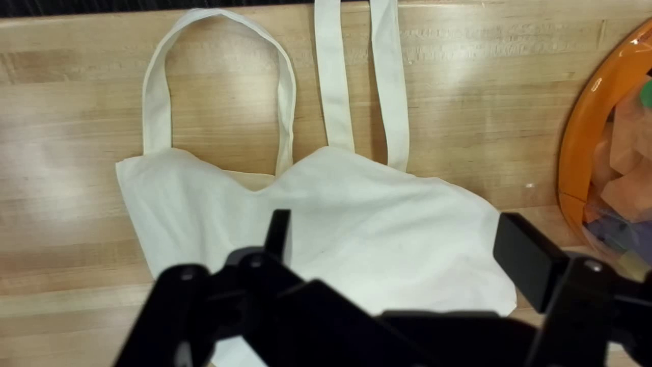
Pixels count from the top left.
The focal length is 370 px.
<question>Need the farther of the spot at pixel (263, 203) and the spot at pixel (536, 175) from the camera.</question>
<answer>The spot at pixel (536, 175).</answer>
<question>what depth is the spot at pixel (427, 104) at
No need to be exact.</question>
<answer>358mm.</answer>
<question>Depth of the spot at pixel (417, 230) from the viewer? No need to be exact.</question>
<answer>332mm.</answer>
